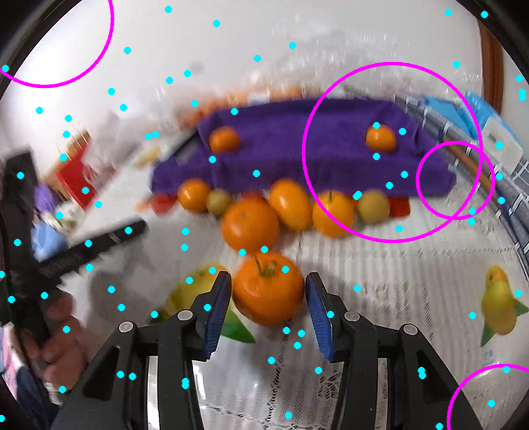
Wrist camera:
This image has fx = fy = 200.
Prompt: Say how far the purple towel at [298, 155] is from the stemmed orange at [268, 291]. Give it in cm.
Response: 11.7 cm

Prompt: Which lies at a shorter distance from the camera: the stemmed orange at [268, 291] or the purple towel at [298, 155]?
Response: the stemmed orange

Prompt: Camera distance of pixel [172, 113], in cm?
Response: 32.4 cm

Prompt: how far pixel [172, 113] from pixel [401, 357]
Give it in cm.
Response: 44.9 cm

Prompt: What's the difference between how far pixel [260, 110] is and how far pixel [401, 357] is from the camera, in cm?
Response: 26.9 cm

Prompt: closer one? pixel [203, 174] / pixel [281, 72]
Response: pixel [203, 174]

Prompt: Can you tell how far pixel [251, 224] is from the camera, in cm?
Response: 13.9 cm

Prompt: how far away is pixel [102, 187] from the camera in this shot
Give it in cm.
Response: 56.6 cm

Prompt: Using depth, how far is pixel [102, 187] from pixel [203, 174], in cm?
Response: 67.4 cm

